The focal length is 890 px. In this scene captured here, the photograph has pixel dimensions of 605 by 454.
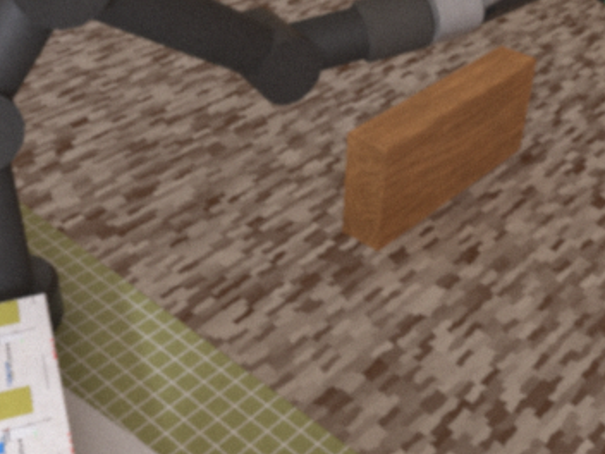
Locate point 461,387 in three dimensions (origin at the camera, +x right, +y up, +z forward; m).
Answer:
(0.276, -0.278, 1.558)

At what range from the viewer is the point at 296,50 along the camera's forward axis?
62.7cm

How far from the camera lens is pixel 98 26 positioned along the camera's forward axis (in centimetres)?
265.8

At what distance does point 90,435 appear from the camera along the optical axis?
0.529 metres

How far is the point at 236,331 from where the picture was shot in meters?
1.659

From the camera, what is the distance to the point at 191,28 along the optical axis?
0.555 metres

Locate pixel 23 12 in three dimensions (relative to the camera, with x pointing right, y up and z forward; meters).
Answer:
(-0.144, 0.111, 0.461)

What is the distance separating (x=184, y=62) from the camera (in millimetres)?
2488

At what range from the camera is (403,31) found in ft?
2.143

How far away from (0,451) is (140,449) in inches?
3.75

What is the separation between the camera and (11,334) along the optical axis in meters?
0.507

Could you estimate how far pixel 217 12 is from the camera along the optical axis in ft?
1.876

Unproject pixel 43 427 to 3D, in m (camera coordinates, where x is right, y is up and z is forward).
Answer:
(-0.129, -0.100, 0.457)
